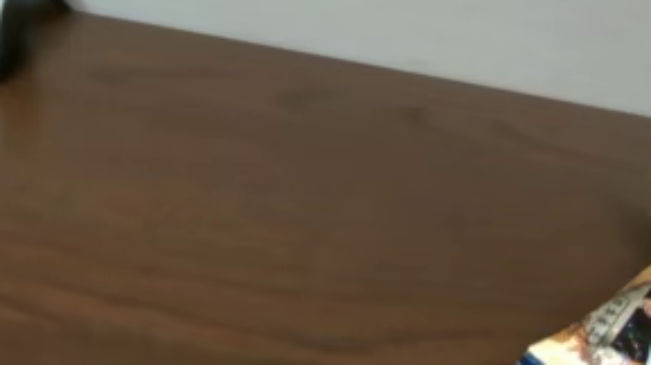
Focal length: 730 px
**How far back from the lens is the surface at x=343, y=154 in millimeters?**
477 mm

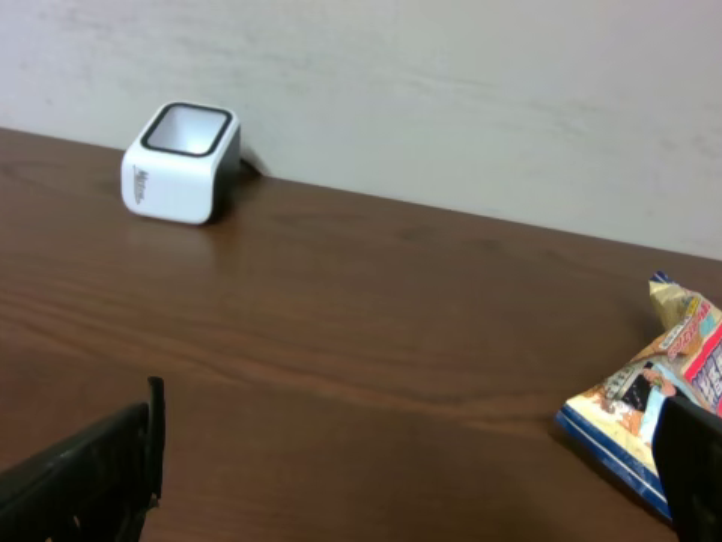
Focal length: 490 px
**How far back from the lens is the surface at x=406, y=312 in millimeters?**
412 mm

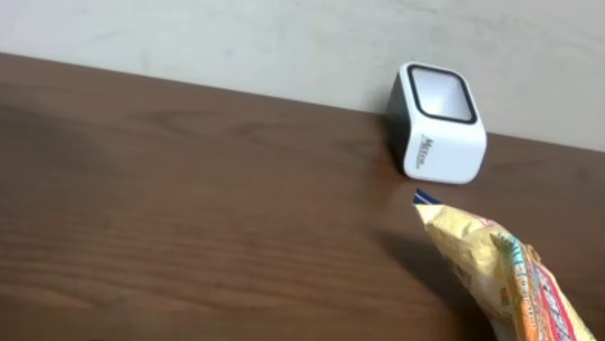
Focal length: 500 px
**How far back from the lens is the surface at x=406, y=317 in millimeters?**
346 mm

